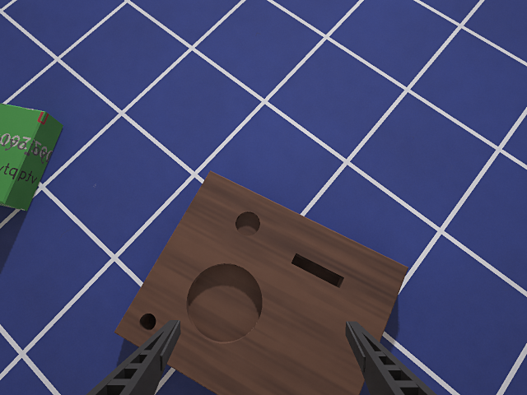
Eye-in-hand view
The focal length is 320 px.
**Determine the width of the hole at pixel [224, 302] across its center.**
around 3 cm

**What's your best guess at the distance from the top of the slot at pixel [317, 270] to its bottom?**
around 1 cm

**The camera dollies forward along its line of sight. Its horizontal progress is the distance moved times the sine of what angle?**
around 16 degrees

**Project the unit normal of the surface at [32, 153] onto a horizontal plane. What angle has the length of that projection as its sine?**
around 89 degrees

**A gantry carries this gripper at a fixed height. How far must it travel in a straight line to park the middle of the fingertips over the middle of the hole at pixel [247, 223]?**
around 4 cm

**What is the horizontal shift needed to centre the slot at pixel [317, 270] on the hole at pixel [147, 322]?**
around 8 cm

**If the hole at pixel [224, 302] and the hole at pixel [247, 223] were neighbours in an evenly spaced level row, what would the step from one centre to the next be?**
around 4 cm

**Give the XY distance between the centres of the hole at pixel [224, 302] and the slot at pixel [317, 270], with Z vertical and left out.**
around 5 cm

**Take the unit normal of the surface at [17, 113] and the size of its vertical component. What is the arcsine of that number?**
around 90 degrees

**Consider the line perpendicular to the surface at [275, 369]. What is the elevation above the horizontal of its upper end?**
around 90 degrees

